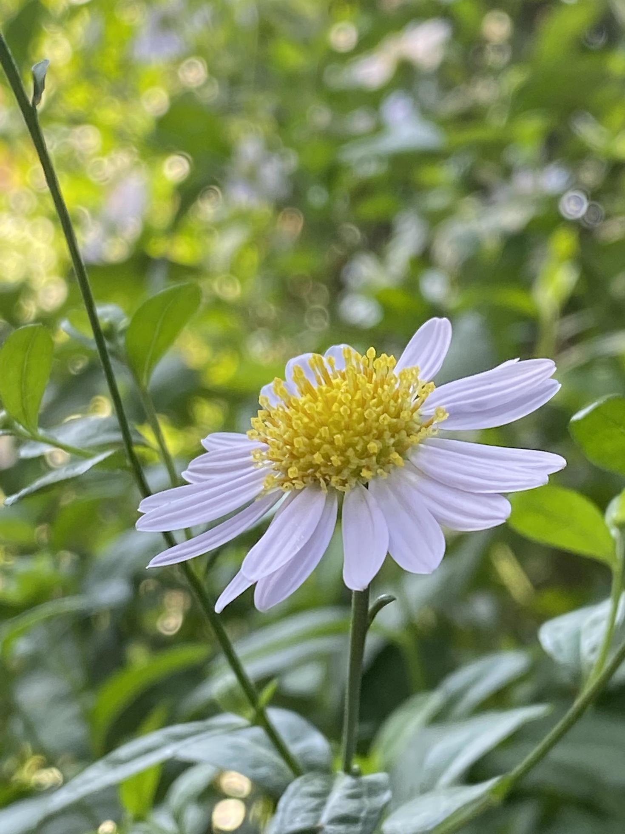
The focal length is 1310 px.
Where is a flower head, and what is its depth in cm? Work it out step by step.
Pixel: (356, 465)
Opposite edges: (140, 529), (557, 389)
Size in the image = sqrt((557 - 140)^2 + (529 - 389)^2) = 440 px
Real size ≈ 3.1 cm
Depth = focal length * real size / size in the image = 1310 * 3.1 / 440 = 9.2 cm
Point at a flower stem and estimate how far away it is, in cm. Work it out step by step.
Pixel: (354, 675)
Opposite edges: (346, 772), (361, 590)
Size in the image = sqrt((361 - 346)^2 + (772 - 590)^2) = 183 px
Real size ≈ 1.2 cm
Depth = focal length * real size / size in the image = 1310 * 1.2 / 183 = 8.6 cm
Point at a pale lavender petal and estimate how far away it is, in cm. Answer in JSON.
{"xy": [501, 455], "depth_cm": 8.9}
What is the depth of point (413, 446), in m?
0.09
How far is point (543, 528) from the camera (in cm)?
10.1
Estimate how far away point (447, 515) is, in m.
0.09
